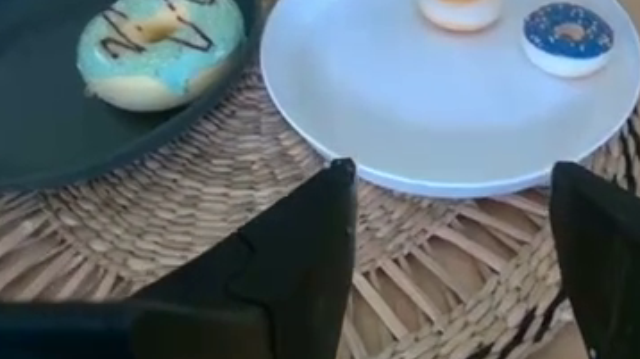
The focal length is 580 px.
To spot the green donut at pixel (x=154, y=45) near the beginning of an edge-to-edge sweep of the photo, should the sweep begin at the right or left edge?
Answer: left
If the arm jogs its gripper a bit to the left in the camera image, does that move it away from or toward the green donut at pixel (x=154, y=45)?
Answer: toward
